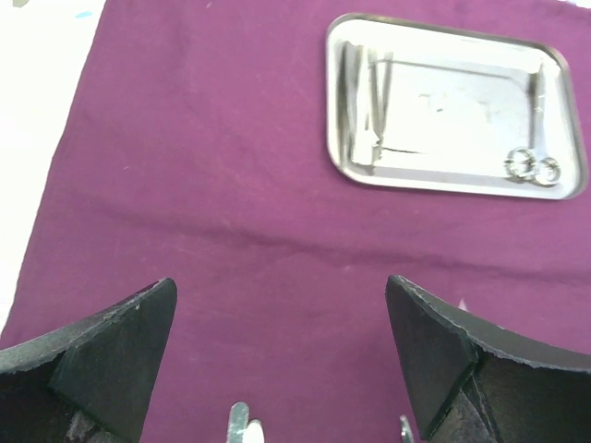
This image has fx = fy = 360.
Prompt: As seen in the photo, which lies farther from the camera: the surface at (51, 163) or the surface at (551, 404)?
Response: The surface at (51, 163)

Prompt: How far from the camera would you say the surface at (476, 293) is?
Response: ~28.5 cm

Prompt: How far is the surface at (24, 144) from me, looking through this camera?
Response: ~25.7 cm

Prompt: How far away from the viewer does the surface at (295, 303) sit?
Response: ~25.9 cm

